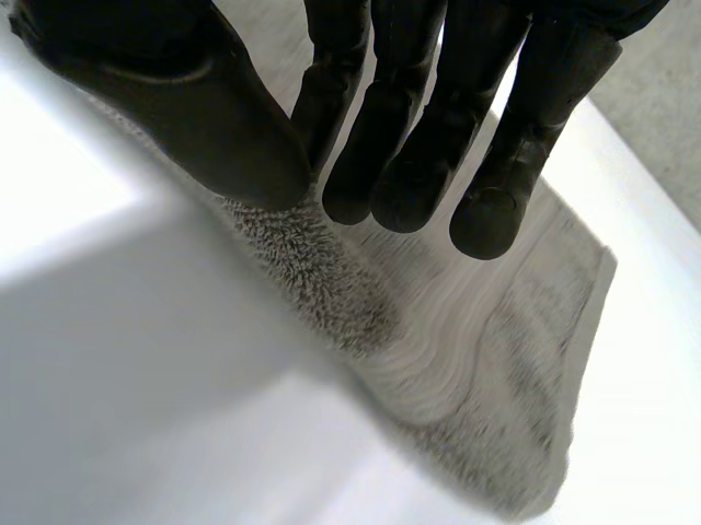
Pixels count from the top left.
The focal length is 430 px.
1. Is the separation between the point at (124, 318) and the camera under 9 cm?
no
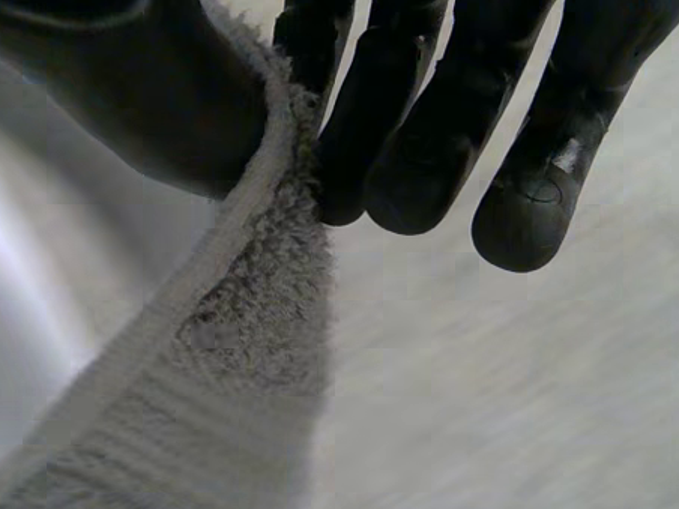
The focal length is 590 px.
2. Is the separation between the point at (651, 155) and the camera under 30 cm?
no
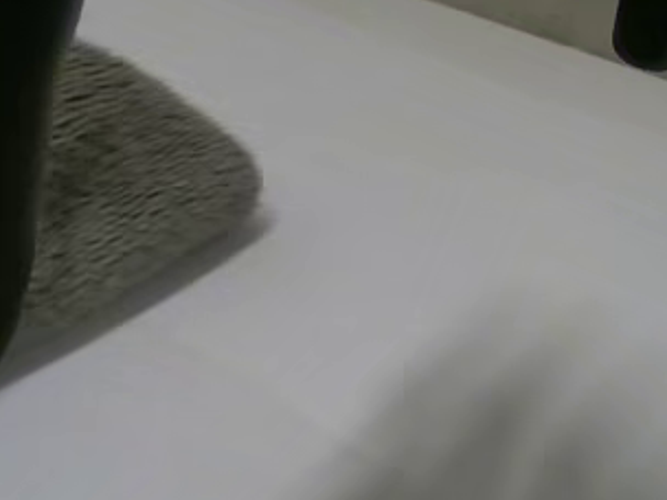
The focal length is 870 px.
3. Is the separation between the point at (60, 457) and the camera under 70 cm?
yes
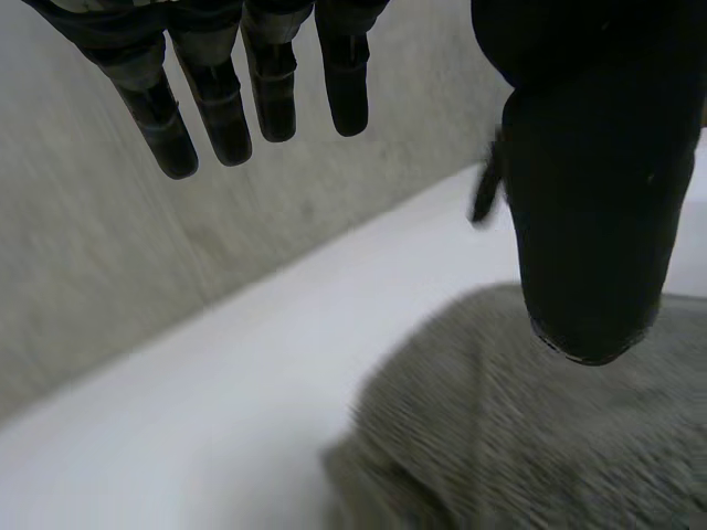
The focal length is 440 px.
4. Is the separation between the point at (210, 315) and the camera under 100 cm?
yes
